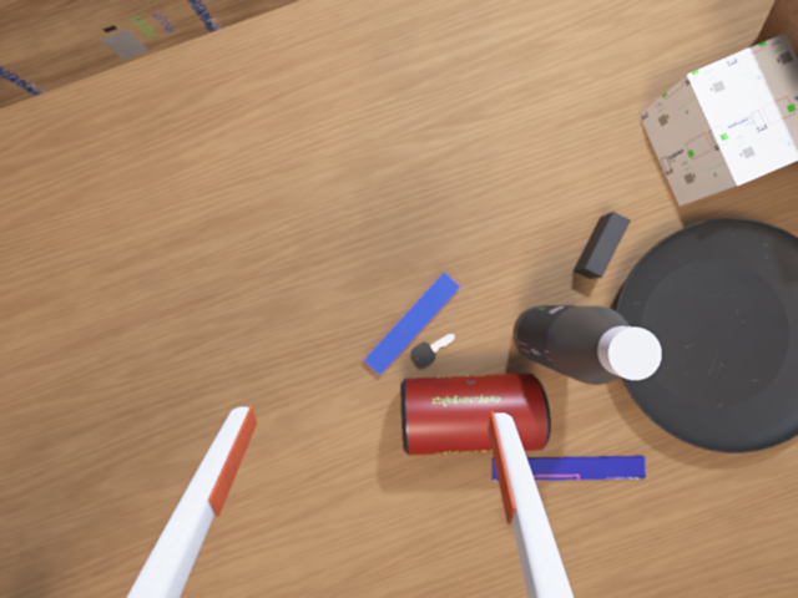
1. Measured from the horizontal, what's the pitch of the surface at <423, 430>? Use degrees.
Approx. 5 deg
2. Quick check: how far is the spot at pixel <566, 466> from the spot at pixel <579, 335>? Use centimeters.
Approx. 18.5cm
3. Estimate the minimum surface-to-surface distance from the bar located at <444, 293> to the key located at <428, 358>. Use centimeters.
Approx. 0.7cm
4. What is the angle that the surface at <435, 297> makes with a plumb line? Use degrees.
Approx. 90 deg
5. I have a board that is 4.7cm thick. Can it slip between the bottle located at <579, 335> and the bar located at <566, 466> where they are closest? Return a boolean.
True
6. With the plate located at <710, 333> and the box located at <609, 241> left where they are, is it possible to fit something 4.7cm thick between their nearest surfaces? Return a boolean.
False
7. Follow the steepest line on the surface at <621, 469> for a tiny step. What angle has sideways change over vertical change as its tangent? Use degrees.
Approx. 90 deg
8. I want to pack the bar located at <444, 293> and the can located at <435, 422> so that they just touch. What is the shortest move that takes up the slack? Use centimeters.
Approx. 2.2cm
